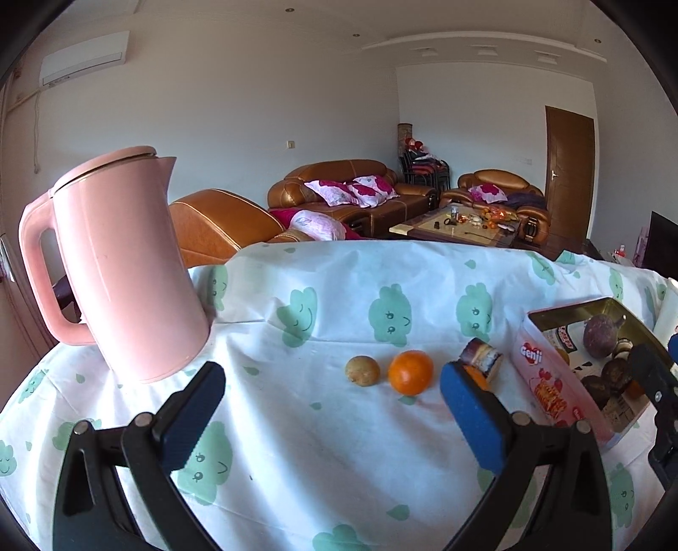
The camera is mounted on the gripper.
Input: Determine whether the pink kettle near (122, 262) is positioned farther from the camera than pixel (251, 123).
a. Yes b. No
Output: b
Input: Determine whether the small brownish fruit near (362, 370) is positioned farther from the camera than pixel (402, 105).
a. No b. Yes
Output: a
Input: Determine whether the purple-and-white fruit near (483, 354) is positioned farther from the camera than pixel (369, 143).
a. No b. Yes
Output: a
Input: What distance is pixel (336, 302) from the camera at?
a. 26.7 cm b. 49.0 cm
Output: a
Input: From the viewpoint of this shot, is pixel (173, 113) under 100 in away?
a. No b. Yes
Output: b
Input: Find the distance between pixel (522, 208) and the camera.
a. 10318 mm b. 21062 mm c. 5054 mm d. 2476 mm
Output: d
